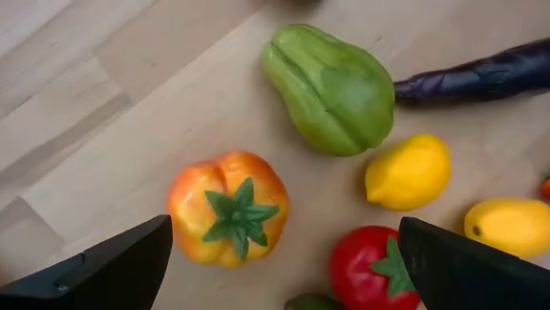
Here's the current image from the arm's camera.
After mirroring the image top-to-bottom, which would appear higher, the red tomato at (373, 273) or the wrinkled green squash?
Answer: the red tomato
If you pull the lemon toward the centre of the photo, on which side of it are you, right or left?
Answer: left
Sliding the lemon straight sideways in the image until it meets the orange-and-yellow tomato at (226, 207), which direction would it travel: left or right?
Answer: left
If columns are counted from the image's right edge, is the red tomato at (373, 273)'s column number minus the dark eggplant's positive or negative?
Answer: positive
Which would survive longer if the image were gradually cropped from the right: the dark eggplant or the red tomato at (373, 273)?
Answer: the red tomato
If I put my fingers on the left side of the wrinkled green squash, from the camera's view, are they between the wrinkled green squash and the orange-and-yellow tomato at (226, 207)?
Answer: yes
